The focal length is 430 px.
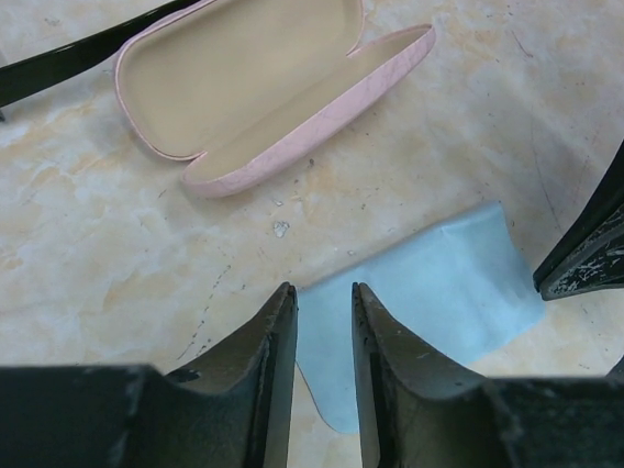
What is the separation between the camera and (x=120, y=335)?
0.19 meters

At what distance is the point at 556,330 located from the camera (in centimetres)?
22.9

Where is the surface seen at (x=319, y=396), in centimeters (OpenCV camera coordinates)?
(0.3, 7.4, 19.4)

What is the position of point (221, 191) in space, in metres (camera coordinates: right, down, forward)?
(-0.037, -0.017, 0.178)

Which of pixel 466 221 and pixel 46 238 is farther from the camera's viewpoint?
pixel 466 221

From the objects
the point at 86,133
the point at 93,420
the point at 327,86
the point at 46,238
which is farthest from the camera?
the point at 327,86

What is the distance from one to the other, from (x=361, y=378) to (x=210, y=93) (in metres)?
0.18

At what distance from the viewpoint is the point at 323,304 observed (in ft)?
0.69

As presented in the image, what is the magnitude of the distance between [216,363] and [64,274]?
5.80 inches

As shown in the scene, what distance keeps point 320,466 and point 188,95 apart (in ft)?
0.61

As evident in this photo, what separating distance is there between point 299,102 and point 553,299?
0.17 metres

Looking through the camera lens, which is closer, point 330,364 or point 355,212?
point 330,364

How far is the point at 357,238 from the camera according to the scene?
228 mm

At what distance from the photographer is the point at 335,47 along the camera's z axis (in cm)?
26.9

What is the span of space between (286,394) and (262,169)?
0.324ft

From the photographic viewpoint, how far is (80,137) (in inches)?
8.70

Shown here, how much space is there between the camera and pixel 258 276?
210 mm

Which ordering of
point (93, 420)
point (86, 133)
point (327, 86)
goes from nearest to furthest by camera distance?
point (93, 420) < point (86, 133) < point (327, 86)

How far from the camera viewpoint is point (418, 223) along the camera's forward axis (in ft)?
0.78

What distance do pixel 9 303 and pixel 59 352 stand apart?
3.1cm

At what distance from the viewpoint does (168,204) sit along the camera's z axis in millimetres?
216

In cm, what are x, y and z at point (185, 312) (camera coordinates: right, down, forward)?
(-5.8, 3.6, 19.8)

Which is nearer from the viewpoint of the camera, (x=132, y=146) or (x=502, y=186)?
(x=132, y=146)
